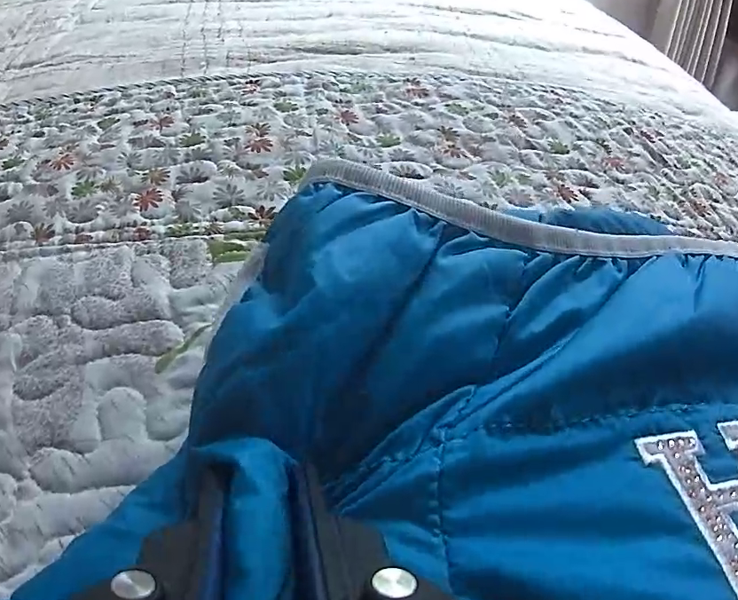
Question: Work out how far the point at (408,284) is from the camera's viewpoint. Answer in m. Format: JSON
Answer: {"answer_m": 0.133}

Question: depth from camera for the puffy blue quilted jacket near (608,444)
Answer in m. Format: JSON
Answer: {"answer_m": 0.115}

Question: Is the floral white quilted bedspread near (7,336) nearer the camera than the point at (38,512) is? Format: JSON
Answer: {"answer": false}

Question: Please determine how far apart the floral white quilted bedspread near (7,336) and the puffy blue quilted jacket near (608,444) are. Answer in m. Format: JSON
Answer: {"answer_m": 0.195}

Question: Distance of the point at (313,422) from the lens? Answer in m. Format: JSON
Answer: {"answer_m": 0.119}

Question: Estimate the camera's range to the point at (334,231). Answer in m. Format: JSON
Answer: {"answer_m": 0.140}

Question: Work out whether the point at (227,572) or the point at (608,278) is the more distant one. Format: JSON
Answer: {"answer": "point at (608,278)"}

